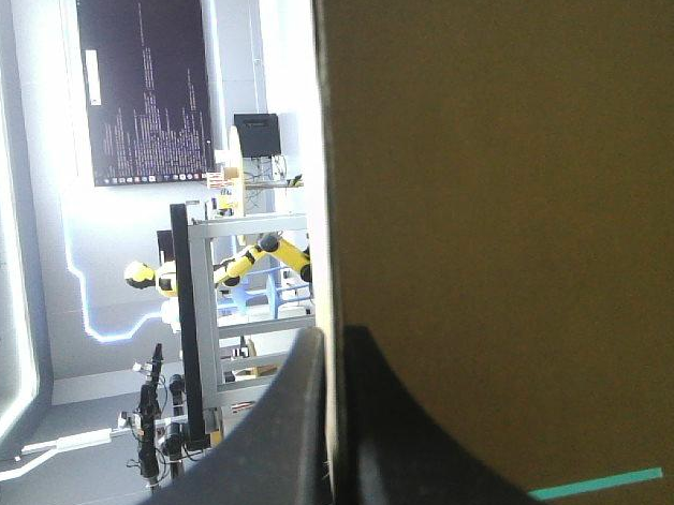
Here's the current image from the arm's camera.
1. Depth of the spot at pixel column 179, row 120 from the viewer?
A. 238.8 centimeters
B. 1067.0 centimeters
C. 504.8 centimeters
C
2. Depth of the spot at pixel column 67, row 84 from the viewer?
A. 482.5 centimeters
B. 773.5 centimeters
A
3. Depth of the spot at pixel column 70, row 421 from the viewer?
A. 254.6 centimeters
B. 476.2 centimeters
B
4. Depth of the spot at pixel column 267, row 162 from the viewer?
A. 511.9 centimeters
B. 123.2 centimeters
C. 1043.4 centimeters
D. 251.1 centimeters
A
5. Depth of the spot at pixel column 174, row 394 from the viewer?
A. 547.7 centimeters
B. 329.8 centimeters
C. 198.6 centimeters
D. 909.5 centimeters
C
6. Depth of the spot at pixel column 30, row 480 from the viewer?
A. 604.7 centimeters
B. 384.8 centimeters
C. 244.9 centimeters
B
